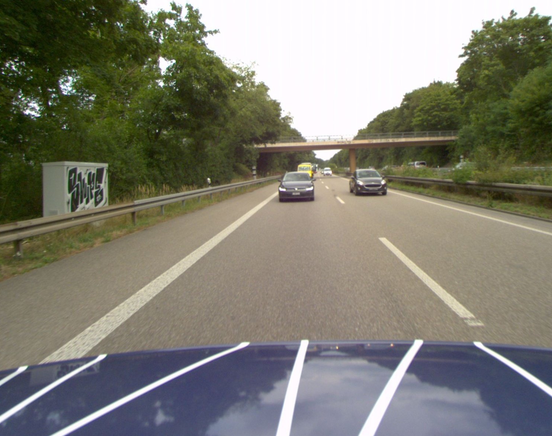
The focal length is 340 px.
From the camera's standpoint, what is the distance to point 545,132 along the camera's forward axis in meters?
31.2

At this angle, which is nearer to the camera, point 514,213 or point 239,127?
point 514,213

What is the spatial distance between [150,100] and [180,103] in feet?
4.75

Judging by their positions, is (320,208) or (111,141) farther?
(111,141)

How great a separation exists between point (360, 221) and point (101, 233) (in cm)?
730

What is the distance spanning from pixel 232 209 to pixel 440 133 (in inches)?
1994

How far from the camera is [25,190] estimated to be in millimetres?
11794

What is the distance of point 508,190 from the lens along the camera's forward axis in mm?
10671

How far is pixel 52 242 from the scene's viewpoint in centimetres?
795

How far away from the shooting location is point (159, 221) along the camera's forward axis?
12.1 meters

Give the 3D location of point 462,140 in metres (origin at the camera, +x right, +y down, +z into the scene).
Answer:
(29.05, -11.91, 48.80)

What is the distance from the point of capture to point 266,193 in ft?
76.9

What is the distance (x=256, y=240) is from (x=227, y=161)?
986 inches

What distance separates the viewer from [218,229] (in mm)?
10127

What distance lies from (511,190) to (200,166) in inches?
806

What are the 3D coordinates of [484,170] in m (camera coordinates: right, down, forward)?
(8.42, -1.88, 12.76)

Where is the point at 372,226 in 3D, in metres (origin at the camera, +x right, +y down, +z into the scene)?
(2.66, 0.22, 9.09)

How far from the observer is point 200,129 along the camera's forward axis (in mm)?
22369

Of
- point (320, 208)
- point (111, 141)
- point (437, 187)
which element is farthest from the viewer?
point (437, 187)

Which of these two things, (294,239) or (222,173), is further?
(222,173)

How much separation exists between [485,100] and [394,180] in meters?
38.4

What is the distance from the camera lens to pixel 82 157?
1377cm

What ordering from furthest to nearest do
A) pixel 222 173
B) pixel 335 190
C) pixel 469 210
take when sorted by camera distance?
pixel 222 173
pixel 335 190
pixel 469 210
